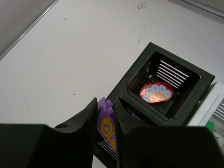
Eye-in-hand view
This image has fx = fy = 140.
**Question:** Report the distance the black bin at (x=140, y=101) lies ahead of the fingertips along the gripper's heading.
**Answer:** 2.5 cm

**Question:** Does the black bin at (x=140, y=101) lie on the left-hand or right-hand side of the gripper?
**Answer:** right

